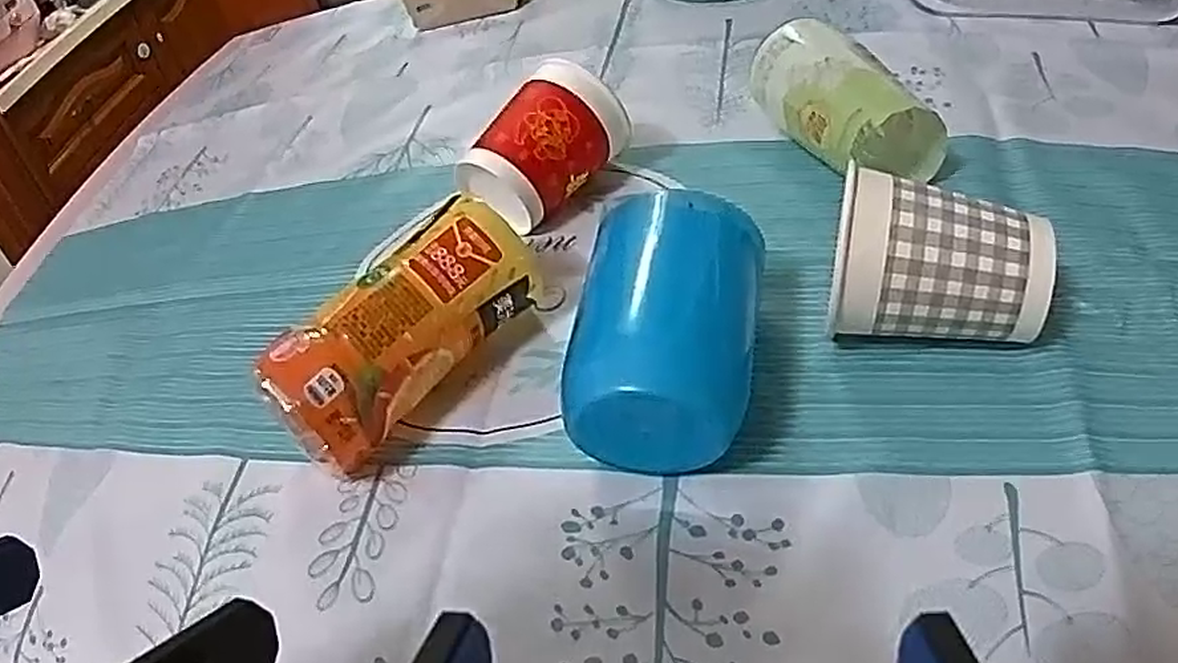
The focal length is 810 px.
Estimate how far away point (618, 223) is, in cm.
31.9
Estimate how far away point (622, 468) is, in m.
0.312
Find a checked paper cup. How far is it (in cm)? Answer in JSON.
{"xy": [930, 263], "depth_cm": 28.9}
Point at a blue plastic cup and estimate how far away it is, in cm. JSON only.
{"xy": [664, 330], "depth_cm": 28.1}
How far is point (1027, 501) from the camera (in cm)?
27.9
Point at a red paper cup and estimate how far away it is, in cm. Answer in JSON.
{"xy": [561, 125], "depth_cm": 38.8}
